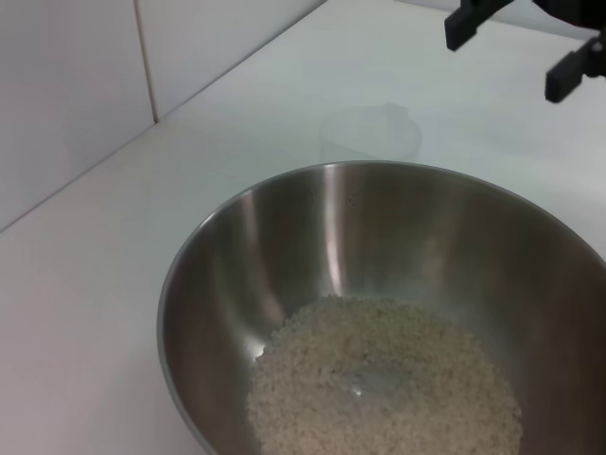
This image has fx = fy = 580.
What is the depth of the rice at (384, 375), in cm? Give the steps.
Real size ≈ 14.3 cm
Edges: (252, 375), (502, 375)
Apparent size = 502 - 252 = 250 px
Distance = focal length * real size / apparent size = 580 * 14.3 / 250 = 33.2 cm
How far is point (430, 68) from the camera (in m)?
0.62
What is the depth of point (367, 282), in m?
0.38
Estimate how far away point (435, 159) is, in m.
0.50
